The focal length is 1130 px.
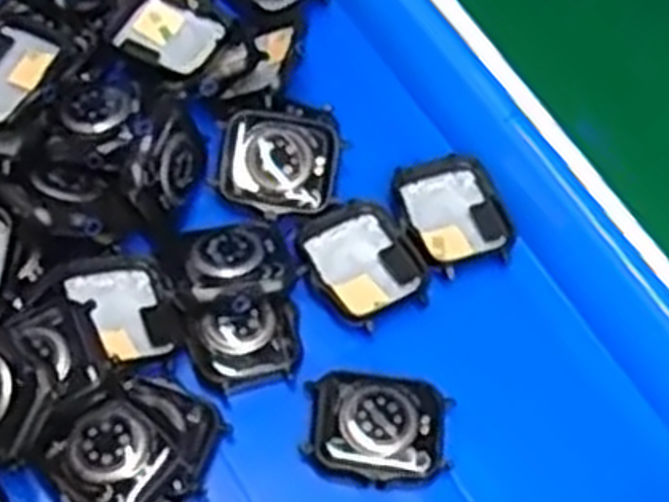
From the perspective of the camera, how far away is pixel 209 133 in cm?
41.5

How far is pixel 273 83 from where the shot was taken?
0.417 meters

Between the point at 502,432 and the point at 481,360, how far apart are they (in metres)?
0.027

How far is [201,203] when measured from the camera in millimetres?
415

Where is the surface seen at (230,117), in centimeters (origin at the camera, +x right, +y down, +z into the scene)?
(-3.8, -4.9, 41.5)

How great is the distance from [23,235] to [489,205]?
16.8cm

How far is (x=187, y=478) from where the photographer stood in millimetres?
351

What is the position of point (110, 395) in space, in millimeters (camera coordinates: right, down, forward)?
(-70, 45, 348)

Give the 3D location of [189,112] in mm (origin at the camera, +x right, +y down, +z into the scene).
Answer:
(-53, -50, 411)

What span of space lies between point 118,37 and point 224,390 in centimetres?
14.9

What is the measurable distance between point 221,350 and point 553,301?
12.0 cm

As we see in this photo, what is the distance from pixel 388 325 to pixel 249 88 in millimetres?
103

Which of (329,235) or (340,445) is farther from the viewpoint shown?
(329,235)

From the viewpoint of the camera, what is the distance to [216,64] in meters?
0.421

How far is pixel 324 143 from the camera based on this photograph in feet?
1.348

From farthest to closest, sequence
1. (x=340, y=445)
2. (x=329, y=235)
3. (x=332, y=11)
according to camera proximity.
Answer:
1. (x=332, y=11)
2. (x=329, y=235)
3. (x=340, y=445)

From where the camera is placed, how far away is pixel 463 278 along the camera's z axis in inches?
15.92

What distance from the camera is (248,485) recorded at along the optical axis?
1.178 ft

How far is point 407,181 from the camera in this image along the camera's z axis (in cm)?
42.1

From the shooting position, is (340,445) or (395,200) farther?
(395,200)

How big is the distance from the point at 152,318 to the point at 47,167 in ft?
0.210

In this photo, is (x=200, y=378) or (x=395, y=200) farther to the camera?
(x=395, y=200)

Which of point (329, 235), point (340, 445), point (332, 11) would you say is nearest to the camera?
point (340, 445)
